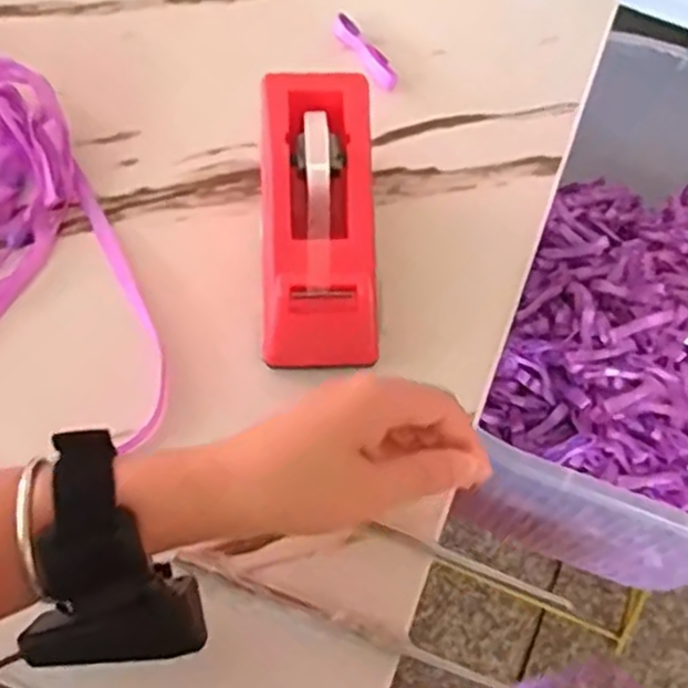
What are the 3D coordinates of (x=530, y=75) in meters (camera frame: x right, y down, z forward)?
(0.127, -0.182, 0.534)

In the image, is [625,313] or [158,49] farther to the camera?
[625,313]

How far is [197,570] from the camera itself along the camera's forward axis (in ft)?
1.152

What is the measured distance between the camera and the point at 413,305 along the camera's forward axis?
0.447 meters

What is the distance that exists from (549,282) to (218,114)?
379 millimetres

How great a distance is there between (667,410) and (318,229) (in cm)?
43.1

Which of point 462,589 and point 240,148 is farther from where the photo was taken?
point 462,589

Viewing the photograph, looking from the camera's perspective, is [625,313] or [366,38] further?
[625,313]

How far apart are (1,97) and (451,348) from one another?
31.8 cm

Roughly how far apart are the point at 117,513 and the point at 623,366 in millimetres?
524

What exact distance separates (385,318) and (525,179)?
13.5cm

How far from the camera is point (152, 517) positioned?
27.4 centimetres

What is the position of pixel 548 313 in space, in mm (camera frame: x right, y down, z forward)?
(191, -27, 720)

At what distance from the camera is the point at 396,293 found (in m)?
0.449

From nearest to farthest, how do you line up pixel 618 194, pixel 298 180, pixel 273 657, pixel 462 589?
1. pixel 273 657
2. pixel 298 180
3. pixel 618 194
4. pixel 462 589

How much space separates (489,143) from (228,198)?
17.3cm

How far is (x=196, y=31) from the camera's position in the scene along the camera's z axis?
20.81 inches

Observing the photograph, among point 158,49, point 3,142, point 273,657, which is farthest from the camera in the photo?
point 158,49

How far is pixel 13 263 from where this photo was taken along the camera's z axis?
0.432 meters

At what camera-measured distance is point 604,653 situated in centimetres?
103.2

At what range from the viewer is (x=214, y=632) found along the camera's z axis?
1.130 ft

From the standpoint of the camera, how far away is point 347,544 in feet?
1.211

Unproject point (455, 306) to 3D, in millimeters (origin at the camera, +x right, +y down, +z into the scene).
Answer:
(65, -21, 448)
